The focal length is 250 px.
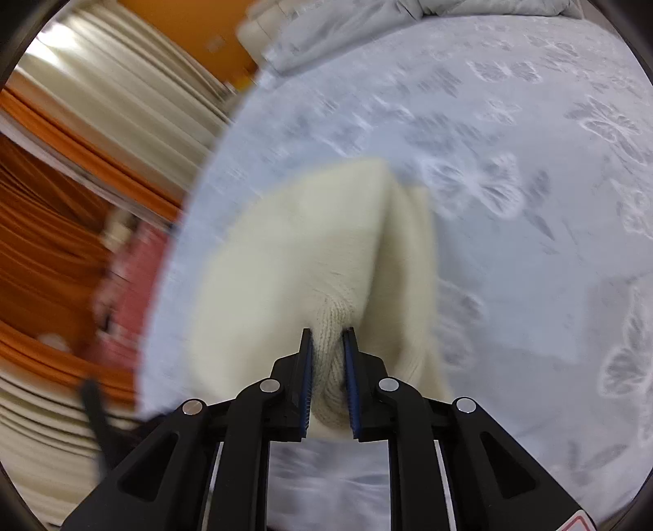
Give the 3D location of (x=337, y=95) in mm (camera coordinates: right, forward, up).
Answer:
(21, 445, 387)

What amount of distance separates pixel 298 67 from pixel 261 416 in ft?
3.367

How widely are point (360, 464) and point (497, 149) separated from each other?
1.119 feet

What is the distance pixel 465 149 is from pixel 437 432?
0.283 metres

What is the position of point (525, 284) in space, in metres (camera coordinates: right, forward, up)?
(0.157, 0.156, -0.007)

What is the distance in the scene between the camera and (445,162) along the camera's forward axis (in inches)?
9.47

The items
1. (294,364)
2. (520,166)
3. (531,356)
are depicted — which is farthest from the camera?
(520,166)

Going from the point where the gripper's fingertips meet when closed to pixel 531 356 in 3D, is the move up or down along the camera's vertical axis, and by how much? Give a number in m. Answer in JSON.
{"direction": "down", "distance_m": 0.023}

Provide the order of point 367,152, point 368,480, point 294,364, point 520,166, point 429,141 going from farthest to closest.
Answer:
point 367,152 > point 429,141 > point 520,166 > point 368,480 > point 294,364

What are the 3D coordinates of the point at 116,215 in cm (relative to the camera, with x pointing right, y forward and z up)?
(-121.3, 104.0, 34.1)

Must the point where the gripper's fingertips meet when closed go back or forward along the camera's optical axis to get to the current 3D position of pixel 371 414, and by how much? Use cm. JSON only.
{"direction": "back", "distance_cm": 5.9}

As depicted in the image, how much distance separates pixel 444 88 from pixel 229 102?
1.790 m

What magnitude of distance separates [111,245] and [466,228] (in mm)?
1595

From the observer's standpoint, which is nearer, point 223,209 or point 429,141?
point 429,141

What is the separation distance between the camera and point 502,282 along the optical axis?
0.552 feet

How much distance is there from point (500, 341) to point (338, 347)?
0.130m

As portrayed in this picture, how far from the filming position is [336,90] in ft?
1.524

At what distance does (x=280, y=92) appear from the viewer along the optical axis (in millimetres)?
687

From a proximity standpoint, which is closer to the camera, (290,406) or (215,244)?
(290,406)

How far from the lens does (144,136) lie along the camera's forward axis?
3.335ft

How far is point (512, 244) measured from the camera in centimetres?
17.3

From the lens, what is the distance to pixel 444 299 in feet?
0.631

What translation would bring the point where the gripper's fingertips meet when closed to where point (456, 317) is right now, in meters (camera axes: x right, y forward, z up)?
(0.101, 0.052, 0.003)

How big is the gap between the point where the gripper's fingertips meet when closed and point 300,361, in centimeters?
3.4

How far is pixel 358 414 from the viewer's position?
7.1 cm

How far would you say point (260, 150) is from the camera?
0.513 m
